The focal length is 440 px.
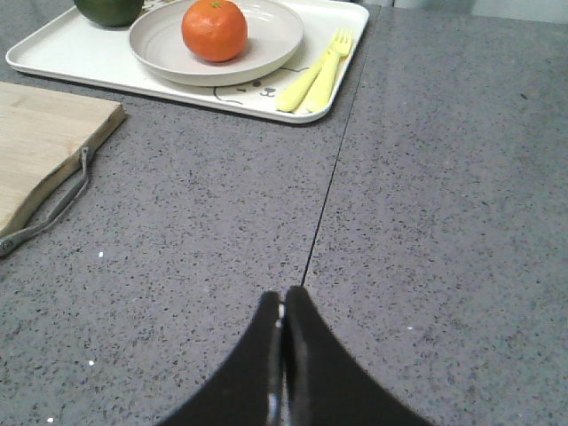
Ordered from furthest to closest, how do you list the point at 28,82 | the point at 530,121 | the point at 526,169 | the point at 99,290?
the point at 28,82
the point at 530,121
the point at 526,169
the point at 99,290

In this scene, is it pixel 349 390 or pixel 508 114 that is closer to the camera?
pixel 349 390

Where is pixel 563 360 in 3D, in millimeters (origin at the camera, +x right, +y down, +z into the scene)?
(169, 95, 264)

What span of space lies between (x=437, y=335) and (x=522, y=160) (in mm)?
201

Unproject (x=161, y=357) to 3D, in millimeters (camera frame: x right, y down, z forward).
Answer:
(-73, 94, 268)

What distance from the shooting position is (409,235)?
0.331 meters

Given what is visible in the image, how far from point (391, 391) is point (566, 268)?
0.161m

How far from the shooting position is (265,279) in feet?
1.001

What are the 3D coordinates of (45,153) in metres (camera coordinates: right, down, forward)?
(-0.200, -0.041, 0.374)

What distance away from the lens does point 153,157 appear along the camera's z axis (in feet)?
1.296

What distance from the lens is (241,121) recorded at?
43.3cm

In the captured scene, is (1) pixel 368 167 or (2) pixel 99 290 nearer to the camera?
(2) pixel 99 290

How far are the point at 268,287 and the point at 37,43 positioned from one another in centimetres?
44.7

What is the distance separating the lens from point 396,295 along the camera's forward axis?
0.296 m

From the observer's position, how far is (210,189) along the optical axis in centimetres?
36.7

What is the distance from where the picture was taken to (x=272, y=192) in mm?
364

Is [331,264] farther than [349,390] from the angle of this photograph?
Yes

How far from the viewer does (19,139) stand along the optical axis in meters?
0.389

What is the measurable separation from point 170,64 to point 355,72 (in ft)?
0.692

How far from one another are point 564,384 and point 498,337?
41 millimetres

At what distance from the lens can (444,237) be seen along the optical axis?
32.9 centimetres

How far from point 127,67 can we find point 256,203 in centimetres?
26.2

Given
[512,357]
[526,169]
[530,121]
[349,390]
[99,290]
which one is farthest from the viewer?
[530,121]
